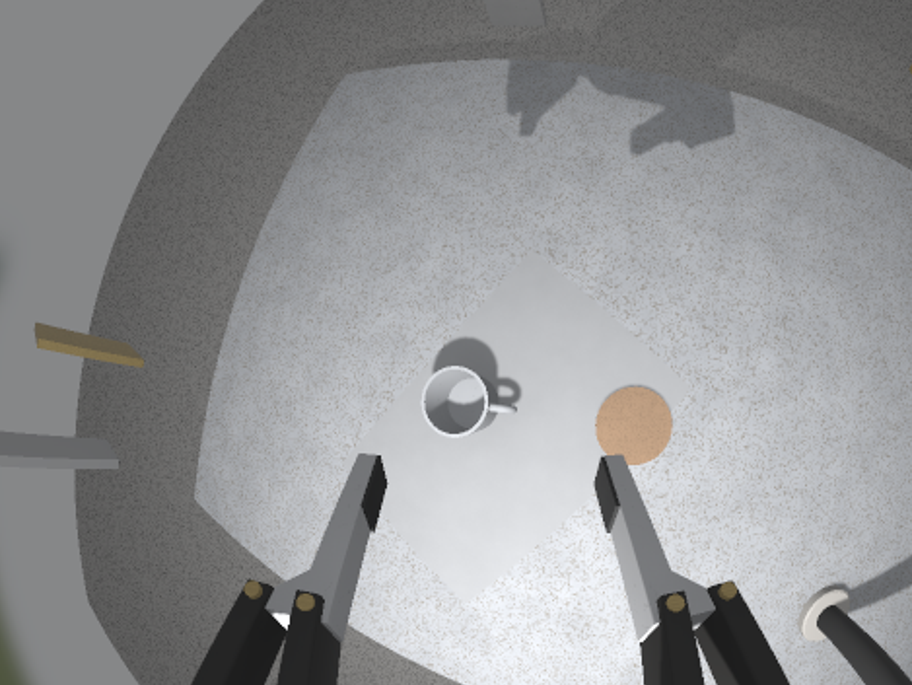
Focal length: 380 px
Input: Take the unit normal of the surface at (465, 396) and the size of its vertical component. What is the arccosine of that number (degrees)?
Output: 1
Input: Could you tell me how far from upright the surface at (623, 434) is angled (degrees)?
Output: 90
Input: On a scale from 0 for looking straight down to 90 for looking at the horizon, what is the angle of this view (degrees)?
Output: 23
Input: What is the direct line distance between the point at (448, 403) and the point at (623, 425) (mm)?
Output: 233
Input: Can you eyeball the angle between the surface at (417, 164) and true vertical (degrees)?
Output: 90
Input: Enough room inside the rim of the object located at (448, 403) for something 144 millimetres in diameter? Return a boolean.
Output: false
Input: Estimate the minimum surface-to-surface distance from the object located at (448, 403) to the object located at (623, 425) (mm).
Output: 100
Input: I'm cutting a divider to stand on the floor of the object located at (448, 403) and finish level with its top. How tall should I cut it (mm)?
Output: 66
